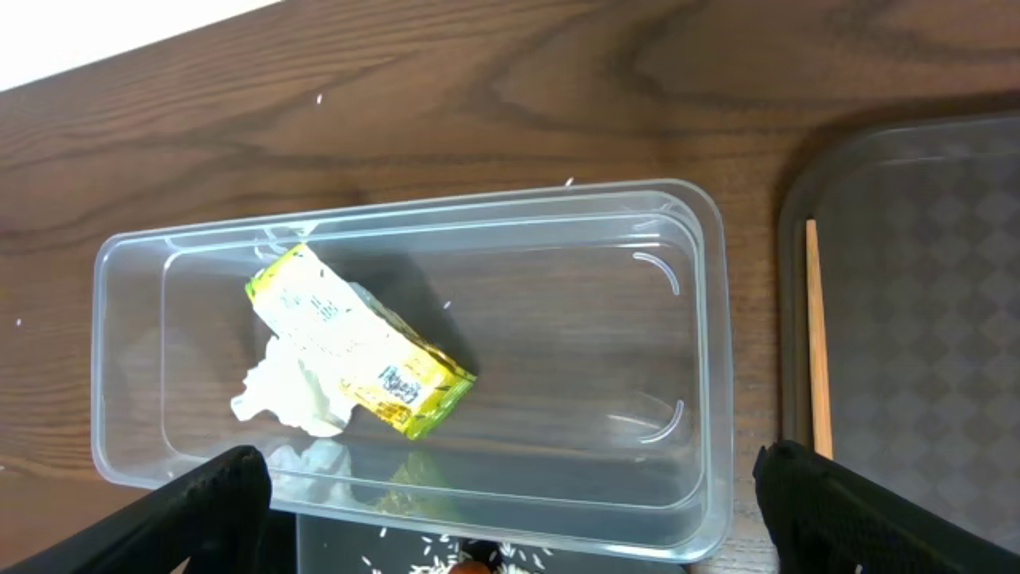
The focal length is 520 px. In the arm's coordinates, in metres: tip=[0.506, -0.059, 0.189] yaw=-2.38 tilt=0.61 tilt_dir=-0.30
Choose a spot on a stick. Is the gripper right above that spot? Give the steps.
Stick: at (816, 310)
Going straight down, the gripper lands at: (627, 376)
Error right in the image ~ 0.090 m
Error up in the image ~ 0.035 m
Image right, in the arm's axes = (cos(yaw), sin(yaw)) = (cos(-2.38), sin(-2.38)) = (-0.724, -0.690)
Image up, in the arm's axes = (-sin(yaw), cos(yaw)) = (0.690, -0.724)
Move = error right * image right + error up * image up = 0.090 * (-0.724, -0.690) + 0.035 * (0.690, -0.724) = (-0.041, -0.087) m
Goal = tip + move = (0.506, -0.059) + (-0.041, -0.087) = (0.465, -0.146) m
Distance to move = sqrt((-0.041)**2 + (-0.087)**2) = 0.096 m
Lined up (within 0.02 m)? 0.096 >= 0.02, so no
